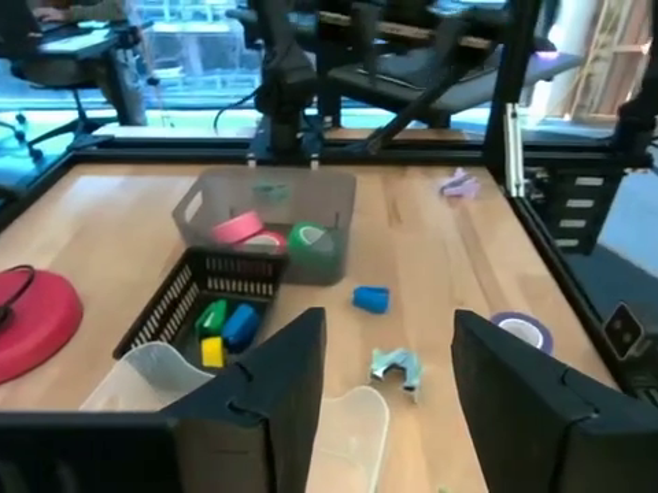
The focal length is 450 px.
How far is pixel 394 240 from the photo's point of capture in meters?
0.588

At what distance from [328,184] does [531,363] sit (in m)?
0.516

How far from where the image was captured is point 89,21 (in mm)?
2191

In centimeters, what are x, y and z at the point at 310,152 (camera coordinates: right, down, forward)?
(-3.1, -16.0, 76.4)

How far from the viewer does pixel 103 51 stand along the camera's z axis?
6.495 ft

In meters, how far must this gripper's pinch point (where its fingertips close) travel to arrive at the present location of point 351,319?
0.364

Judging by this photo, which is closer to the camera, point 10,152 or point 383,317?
point 383,317

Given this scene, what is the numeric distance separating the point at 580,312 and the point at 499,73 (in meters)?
0.404

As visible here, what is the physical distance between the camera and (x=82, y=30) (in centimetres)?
208.5

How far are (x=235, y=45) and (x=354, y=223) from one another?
3.078 m

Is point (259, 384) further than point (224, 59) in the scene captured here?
No

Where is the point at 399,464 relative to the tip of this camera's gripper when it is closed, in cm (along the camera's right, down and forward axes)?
(4.1, 14.9, 23.0)

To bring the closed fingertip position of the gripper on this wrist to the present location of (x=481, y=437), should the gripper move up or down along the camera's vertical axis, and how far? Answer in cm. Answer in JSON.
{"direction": "down", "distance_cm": 1.7}

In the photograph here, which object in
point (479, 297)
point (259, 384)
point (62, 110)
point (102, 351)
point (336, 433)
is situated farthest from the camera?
point (62, 110)

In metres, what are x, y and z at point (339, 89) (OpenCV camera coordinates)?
(0.025, -0.364, 1.032)

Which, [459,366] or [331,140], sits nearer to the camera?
[459,366]

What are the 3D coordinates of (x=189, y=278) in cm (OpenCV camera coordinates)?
(-14.7, 3.4, 47.6)

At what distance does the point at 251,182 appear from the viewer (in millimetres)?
597

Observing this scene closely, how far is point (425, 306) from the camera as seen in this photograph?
485 millimetres

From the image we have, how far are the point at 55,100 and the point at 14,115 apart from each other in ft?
0.988

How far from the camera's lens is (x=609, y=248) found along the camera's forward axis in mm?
1989

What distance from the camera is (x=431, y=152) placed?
0.780m

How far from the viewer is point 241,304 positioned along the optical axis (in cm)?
48.4

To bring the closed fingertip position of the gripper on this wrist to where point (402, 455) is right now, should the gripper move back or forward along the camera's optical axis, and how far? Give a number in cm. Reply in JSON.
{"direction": "forward", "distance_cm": 23.6}

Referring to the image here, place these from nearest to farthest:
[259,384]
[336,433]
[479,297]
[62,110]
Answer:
[259,384] < [336,433] < [479,297] < [62,110]

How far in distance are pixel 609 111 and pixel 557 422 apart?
392.2 centimetres

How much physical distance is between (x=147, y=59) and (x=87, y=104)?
31.19 inches
